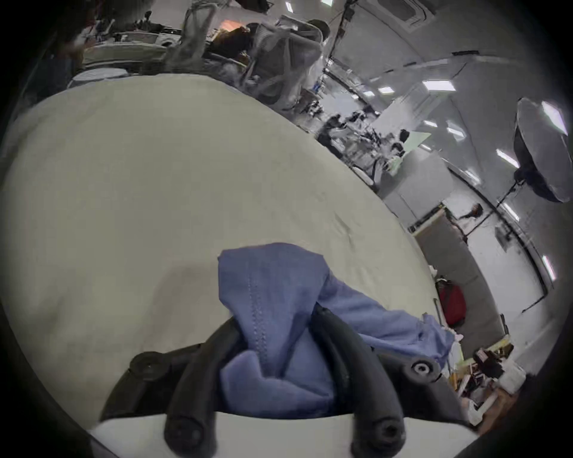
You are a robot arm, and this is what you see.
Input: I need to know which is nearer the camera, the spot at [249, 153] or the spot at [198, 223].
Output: spot at [198, 223]
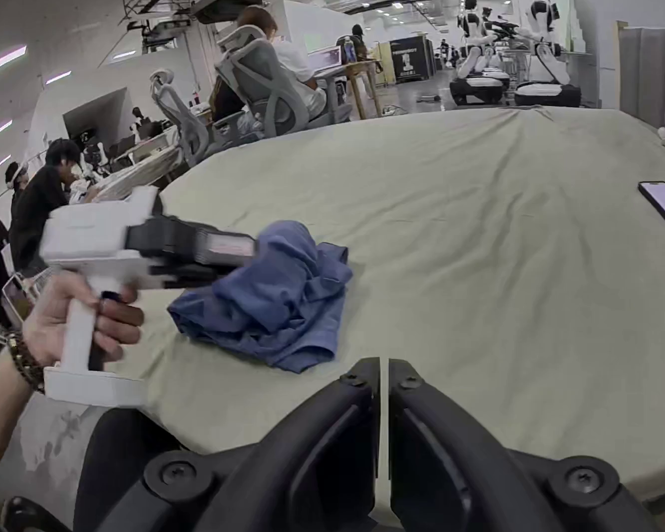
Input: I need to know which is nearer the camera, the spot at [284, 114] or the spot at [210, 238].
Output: spot at [210, 238]
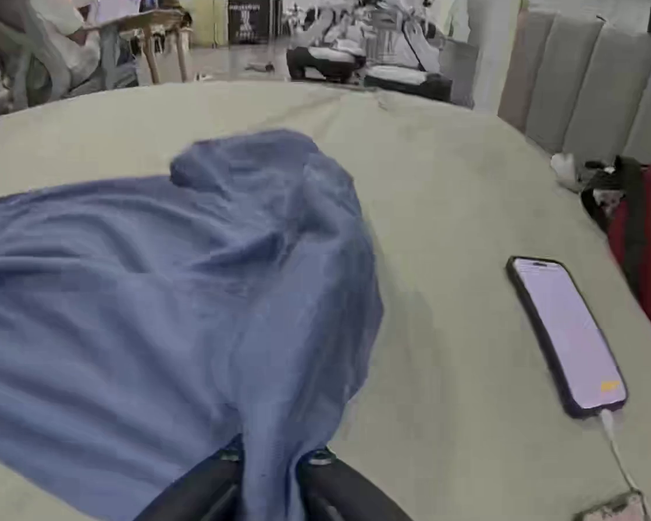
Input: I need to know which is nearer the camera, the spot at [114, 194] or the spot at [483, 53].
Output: spot at [114, 194]
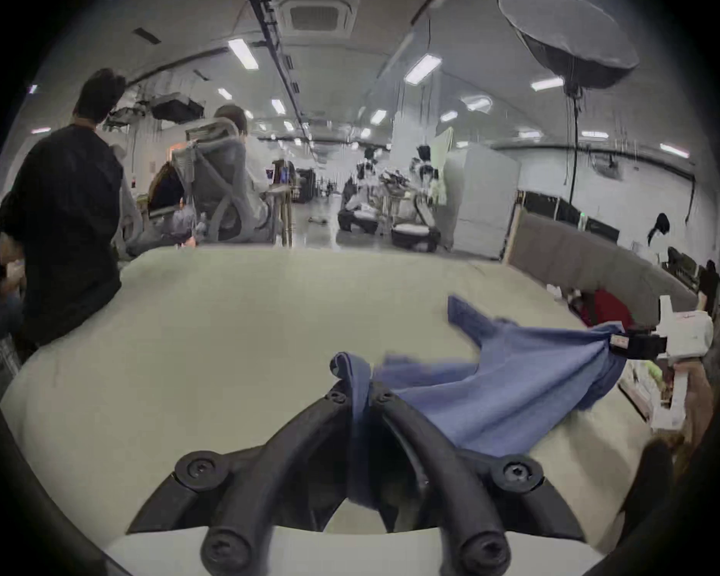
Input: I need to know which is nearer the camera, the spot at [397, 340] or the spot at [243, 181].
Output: spot at [397, 340]
